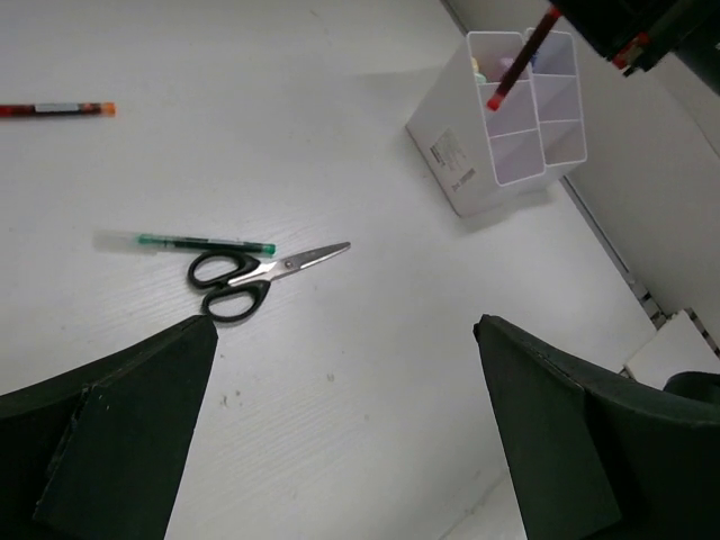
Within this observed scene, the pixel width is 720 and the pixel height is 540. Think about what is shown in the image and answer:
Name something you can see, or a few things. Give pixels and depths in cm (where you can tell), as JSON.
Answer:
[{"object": "green-capped pen", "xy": [191, 241], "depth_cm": 36.7}, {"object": "bins", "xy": [450, 140], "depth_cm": 49.9}, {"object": "held pen", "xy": [518, 65]}]

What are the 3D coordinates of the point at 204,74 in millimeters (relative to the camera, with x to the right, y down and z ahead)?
(-164, -208, 450)

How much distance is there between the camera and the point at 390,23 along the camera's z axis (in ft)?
2.055

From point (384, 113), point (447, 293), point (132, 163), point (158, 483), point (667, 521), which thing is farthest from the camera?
point (384, 113)

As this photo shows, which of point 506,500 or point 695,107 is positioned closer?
point 506,500

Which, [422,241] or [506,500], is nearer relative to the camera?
[506,500]

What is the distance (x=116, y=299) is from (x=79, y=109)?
0.569 feet

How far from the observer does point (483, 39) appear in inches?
18.19

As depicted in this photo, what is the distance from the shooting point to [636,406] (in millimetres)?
70

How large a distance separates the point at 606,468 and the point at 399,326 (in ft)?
1.172

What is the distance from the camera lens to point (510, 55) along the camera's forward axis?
1.638 feet

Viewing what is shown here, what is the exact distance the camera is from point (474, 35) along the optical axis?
1.476ft

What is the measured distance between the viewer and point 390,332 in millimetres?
423

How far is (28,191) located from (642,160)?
29.01 inches

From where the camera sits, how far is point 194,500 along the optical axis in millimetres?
302

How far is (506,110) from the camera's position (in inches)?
20.74

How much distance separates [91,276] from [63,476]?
30.0cm

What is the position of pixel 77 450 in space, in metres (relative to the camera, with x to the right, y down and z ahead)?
(-0.052, 0.032, 0.079)
